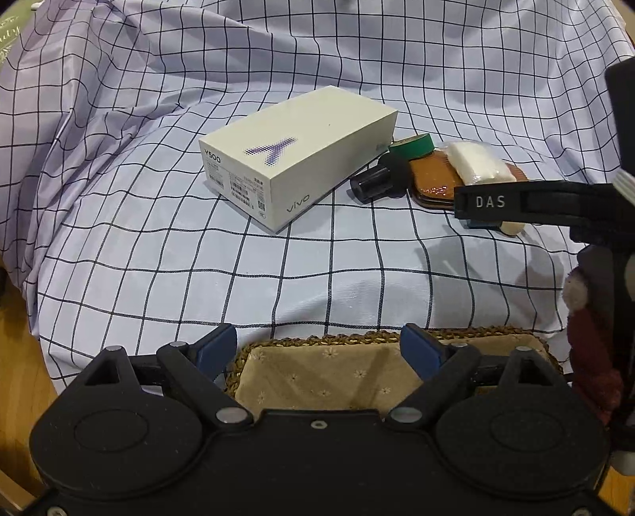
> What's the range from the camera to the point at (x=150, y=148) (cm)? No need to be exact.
28 centimeters
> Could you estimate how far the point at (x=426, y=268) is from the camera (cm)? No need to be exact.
20 centimeters
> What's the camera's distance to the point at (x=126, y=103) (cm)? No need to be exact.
31 centimeters
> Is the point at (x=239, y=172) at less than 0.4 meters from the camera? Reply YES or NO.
YES
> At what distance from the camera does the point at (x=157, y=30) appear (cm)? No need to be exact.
28 centimeters
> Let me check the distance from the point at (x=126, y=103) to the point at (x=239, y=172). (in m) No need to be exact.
0.28 meters
